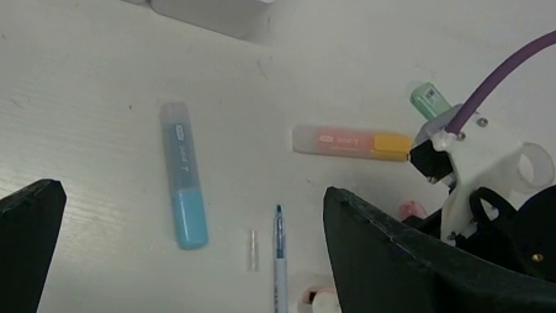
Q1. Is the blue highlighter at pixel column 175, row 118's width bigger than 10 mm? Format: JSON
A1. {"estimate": true}

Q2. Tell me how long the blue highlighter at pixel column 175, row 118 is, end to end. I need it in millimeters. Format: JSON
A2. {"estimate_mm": 119}

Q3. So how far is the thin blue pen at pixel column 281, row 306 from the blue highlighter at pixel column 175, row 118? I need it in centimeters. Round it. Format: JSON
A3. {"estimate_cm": 17}

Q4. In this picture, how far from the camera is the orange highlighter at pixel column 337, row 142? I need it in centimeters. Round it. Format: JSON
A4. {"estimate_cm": 43}

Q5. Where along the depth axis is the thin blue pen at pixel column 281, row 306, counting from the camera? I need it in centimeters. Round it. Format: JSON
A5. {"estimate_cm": 39}

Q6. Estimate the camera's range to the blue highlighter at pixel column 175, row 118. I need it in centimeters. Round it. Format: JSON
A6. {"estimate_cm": 40}

